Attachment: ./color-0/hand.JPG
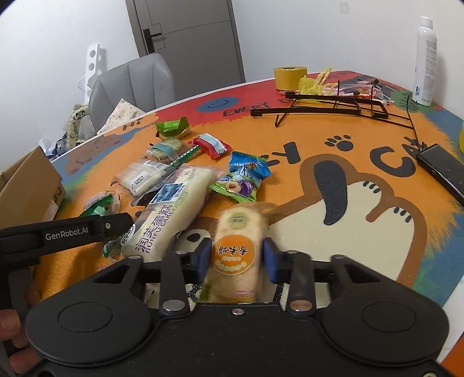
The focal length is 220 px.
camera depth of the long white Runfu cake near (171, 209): 17.6 centimeters
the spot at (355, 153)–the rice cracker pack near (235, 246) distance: 21.1 centimeters
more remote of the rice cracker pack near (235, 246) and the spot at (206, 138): the spot at (206, 138)
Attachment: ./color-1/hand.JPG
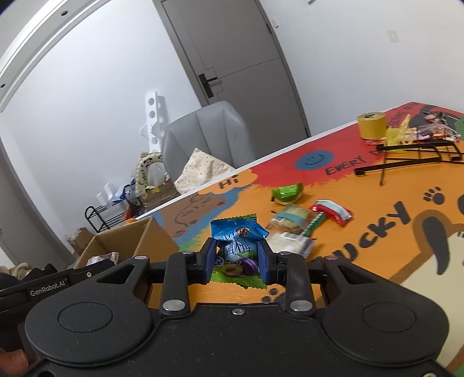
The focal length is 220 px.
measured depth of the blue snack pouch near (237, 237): 13.7 centimeters
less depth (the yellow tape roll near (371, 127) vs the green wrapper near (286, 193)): the green wrapper
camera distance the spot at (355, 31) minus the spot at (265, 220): 33.0 centimeters
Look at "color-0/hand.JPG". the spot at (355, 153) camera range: 24.8 centimeters
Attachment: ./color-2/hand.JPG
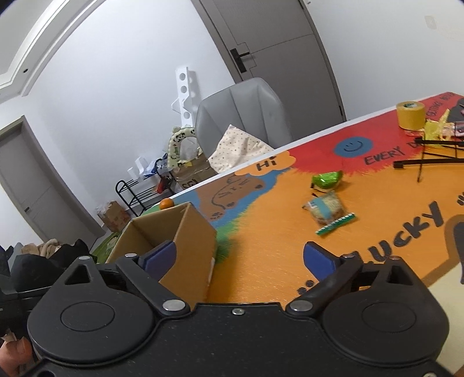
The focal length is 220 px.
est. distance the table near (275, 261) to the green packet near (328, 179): 16.5 centimeters
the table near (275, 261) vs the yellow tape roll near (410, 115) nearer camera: the table
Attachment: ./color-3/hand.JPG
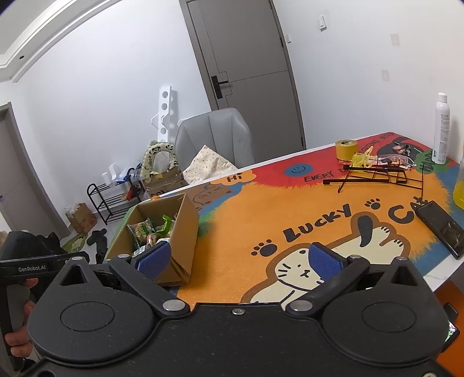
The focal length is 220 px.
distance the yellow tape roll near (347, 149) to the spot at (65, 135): 271.2 centimeters
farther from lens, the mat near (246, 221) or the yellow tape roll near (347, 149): the yellow tape roll
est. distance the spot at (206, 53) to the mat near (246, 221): 187.9 centimeters
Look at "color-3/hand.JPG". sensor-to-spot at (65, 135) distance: 186.6 centimeters
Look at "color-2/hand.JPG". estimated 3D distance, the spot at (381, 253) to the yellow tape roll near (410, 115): 35.7 centimeters
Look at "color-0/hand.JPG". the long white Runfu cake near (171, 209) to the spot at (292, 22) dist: 119.0 centimeters
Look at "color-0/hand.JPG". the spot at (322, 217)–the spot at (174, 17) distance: 199.7 centimeters
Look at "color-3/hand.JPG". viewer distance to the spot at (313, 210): 50.4 centimeters
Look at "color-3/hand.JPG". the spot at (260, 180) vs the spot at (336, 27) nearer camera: the spot at (260, 180)
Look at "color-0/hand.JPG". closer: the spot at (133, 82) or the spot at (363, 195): the spot at (363, 195)
